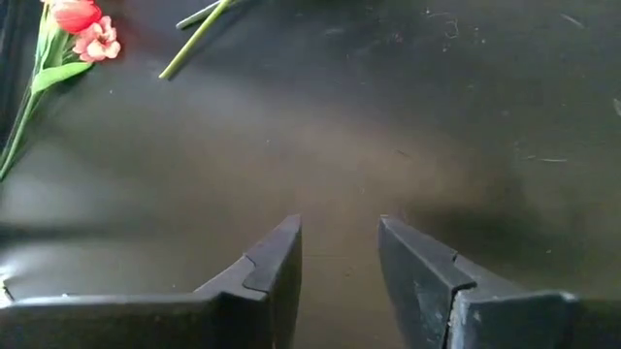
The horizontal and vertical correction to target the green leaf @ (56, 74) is 0.305 metres left and 0.038 metres up.
